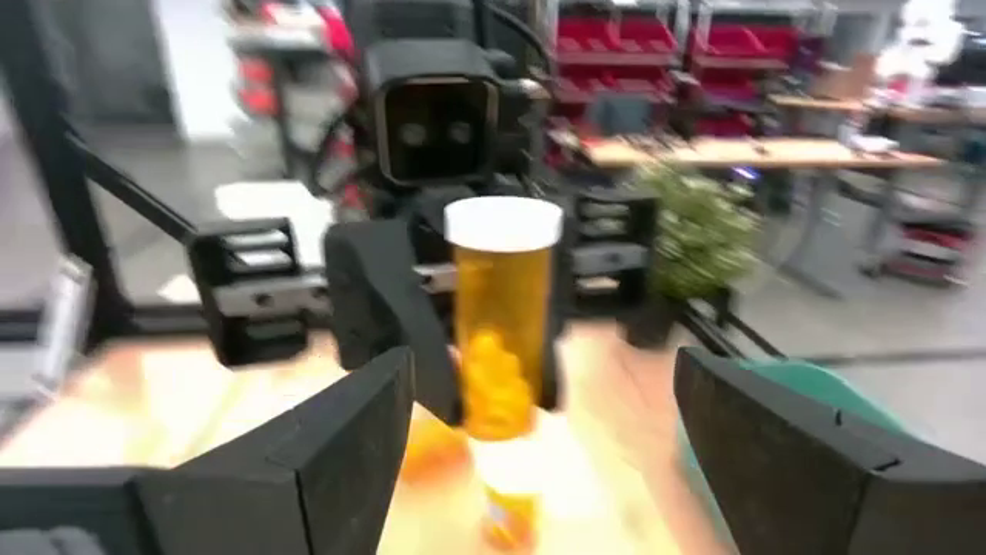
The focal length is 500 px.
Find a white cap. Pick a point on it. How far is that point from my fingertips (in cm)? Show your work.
Where the fingertips would meet: pixel (542, 365), depth ≈ 10.9 cm
White cap: pixel (495, 224), depth ≈ 11.0 cm
Forward = object depth − fingertip depth = 11.0 − 10.9 = 0.1 cm
Right of the fingertips ≈ -1.0 cm
Down from the fingertips ≈ -3.1 cm
Total distance = √(forward² + right² + down²) = √(0.1² + (-1.0)² + (-3.1)²) = 3.3 cm
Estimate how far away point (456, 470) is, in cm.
42.1
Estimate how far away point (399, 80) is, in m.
0.172
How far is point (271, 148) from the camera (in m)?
2.450
